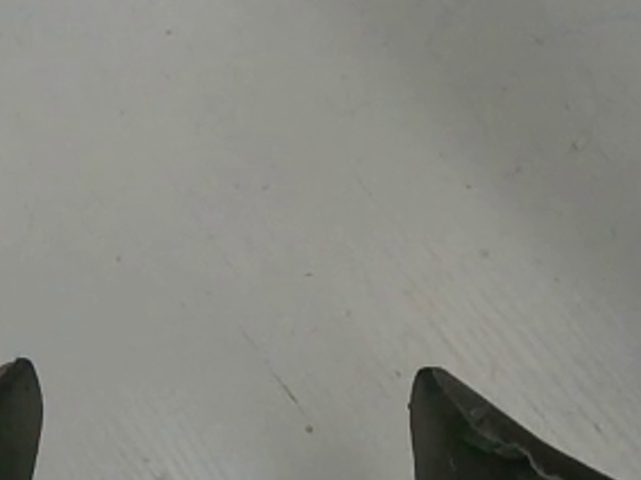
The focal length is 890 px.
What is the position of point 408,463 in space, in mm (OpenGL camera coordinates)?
(29, -73, -289)

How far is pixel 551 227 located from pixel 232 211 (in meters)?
0.109

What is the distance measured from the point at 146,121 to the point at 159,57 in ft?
0.081

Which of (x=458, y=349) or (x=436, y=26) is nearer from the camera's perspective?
(x=458, y=349)

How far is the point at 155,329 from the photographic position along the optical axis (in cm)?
30.5

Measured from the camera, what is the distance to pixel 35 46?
0.332 m

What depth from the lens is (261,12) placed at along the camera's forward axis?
0.328 meters

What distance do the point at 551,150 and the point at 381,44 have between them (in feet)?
0.230

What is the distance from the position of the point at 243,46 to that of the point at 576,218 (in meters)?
0.132

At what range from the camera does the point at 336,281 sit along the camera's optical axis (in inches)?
11.98

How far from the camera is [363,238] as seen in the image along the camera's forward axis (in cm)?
30.7

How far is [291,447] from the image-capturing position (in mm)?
293

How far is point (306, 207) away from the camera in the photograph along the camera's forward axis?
31.1 cm

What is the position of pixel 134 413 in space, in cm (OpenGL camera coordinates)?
(-6.4, -6.0, -29.9)

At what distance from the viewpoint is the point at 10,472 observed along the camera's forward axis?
127mm

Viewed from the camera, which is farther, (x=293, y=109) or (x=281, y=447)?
(x=293, y=109)

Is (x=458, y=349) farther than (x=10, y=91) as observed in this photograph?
No

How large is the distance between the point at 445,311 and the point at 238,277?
7.1 centimetres

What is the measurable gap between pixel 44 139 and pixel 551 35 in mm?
185

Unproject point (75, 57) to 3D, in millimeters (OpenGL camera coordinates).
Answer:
(-91, 68, -330)

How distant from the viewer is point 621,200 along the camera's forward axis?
11.95 inches
